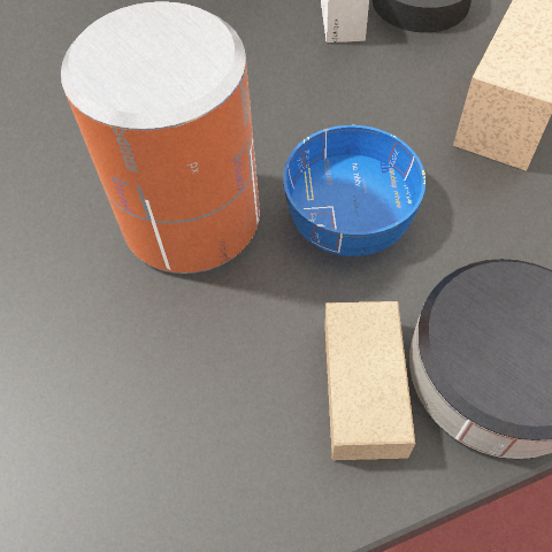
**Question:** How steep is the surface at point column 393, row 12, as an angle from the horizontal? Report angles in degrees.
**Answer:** 90°

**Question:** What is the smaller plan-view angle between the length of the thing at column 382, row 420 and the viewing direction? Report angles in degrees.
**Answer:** 3°

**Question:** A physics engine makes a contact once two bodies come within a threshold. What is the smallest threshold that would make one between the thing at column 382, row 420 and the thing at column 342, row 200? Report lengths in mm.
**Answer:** 36mm

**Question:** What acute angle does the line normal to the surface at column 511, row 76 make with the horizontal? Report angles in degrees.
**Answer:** 90°

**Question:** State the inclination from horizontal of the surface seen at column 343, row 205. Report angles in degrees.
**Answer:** 0°

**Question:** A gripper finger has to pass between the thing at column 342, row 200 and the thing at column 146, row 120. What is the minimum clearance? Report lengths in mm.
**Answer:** 13mm

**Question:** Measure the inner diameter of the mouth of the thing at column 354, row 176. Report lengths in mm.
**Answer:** 70mm

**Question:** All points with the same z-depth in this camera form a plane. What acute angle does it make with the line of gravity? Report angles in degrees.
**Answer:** 58°

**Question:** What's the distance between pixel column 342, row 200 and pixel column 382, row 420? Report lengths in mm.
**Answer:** 131mm

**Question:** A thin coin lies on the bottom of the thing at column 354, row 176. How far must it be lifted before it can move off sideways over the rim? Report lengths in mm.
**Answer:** 19mm

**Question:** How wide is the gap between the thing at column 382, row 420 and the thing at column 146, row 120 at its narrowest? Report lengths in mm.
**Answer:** 58mm

